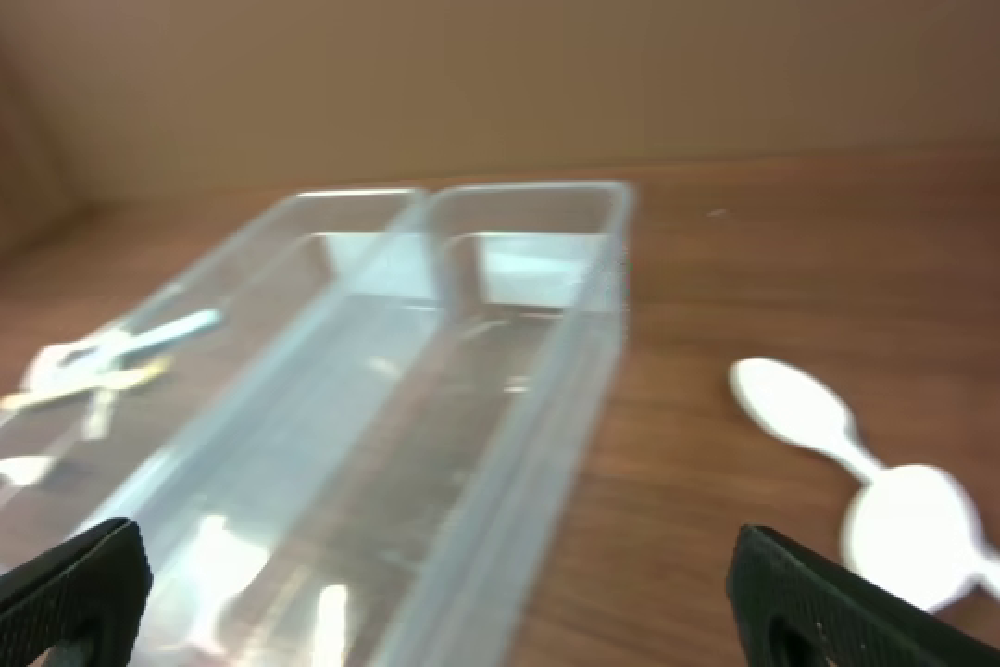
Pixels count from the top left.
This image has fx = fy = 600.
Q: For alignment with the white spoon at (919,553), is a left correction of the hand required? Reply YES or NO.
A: NO
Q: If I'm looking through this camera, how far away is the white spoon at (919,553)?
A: 233 mm
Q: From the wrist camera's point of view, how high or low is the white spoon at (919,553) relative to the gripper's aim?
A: down: 105 mm
